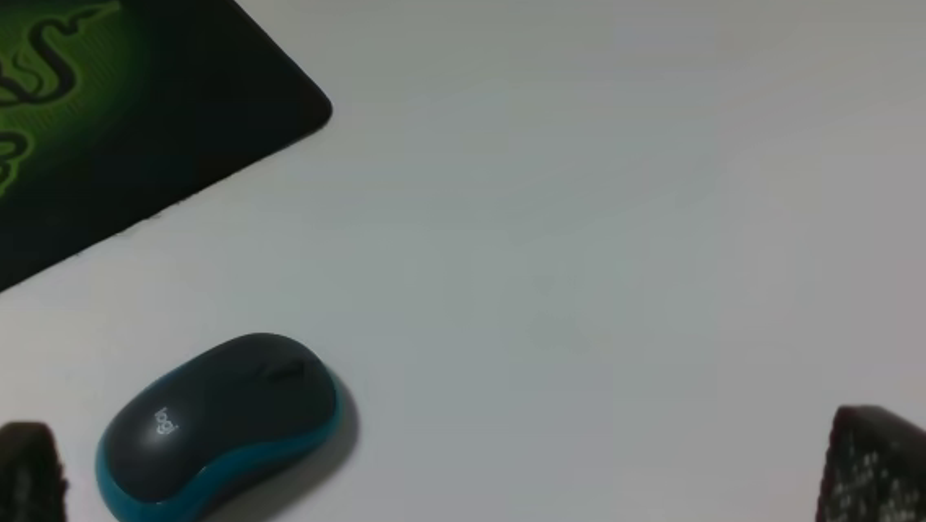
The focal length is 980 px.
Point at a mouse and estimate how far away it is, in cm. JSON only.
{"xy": [224, 433], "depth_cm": 37.1}
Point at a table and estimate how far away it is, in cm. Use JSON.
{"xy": [615, 85], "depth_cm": 51.8}
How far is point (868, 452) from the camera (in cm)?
10.8
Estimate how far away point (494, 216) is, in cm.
47.0
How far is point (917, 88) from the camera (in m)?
0.50
